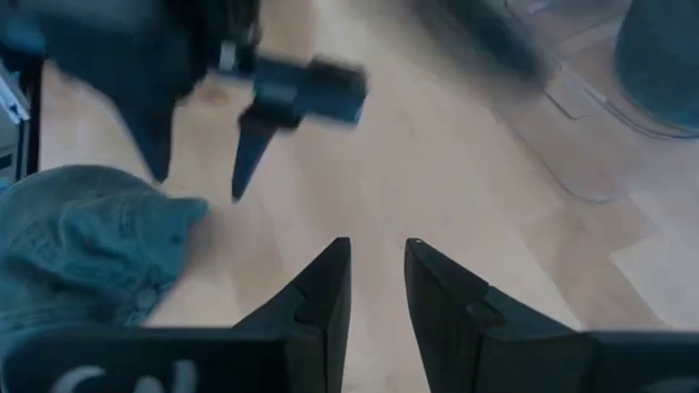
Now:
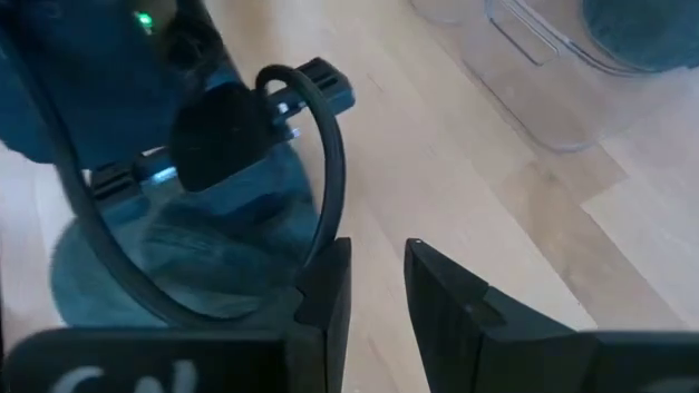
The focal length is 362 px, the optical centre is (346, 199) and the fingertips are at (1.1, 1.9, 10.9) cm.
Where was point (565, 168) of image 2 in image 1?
[595, 218]
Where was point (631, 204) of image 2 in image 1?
[661, 260]
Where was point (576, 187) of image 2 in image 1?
[605, 239]
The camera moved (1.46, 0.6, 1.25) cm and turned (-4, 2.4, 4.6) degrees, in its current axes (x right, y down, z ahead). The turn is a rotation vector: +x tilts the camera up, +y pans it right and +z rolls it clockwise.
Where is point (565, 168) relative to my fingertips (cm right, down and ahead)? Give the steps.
In image 1: (595, 218)
Lens distortion: small
With the camera's turn undone = (595, 218) rotated by (4, -2.4, -4.6) degrees = (573, 174)
Parallax in x = 573 - 565 = 8 px, too small to triangulate
Depth ~ 29.1 cm
Right of the camera ~ 17.8 cm
Down from the camera ~ -2.5 cm
From the fingertips = (right, down, depth) - fingertips = (17.8, -2.5, 29.1) - (1.1, 1.9, 10.9) = (16.7, -4.4, 18.2) cm
Would closing now pinch that exact spot? no
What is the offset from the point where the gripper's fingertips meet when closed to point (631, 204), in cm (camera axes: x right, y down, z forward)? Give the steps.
In image 1: (661, 260)
Lens distortion: small
With the camera's turn undone = (661, 260) rotated by (4, -2.4, -4.6) degrees = (636, 209)
Parallax in x = 636 - 631 = 5 px, too small to triangulate
Depth ~ 27.2 cm
Right of the camera ~ 21.7 cm
Down from the camera ~ 0.4 cm
From the fingertips = (right, down, depth) - fingertips = (21.7, 0.4, 27.2) - (1.1, 1.9, 10.9) = (20.6, -1.5, 16.3) cm
Would closing now pinch that exact spot? no
